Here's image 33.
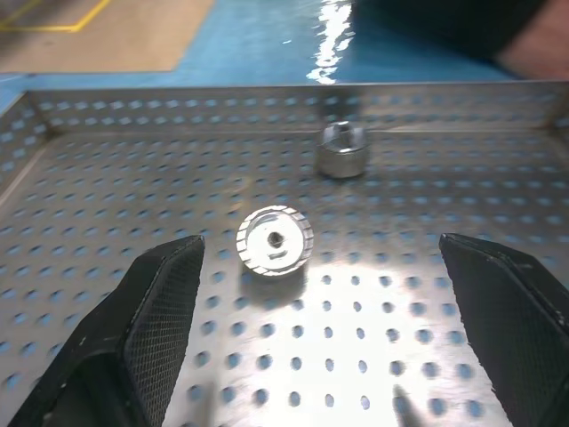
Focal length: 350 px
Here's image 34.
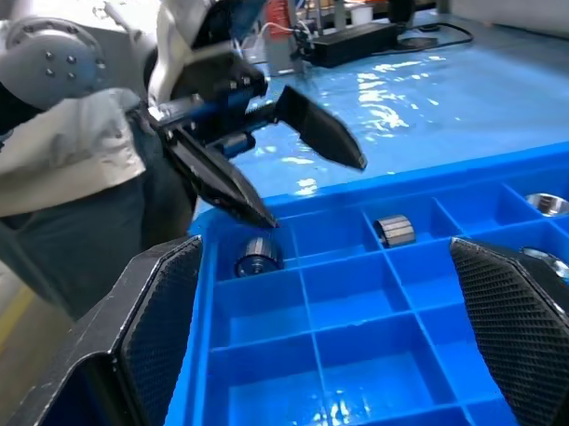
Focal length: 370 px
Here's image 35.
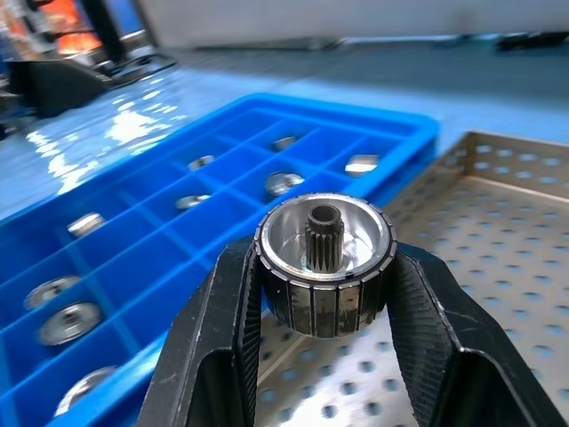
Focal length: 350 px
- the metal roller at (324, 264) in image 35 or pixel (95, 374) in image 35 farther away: pixel (95, 374) in image 35
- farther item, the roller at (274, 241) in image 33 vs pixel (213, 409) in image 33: the roller at (274, 241) in image 33
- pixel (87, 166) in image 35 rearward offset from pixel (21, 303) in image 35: 10.3 inches
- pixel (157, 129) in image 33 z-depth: 10.7 inches
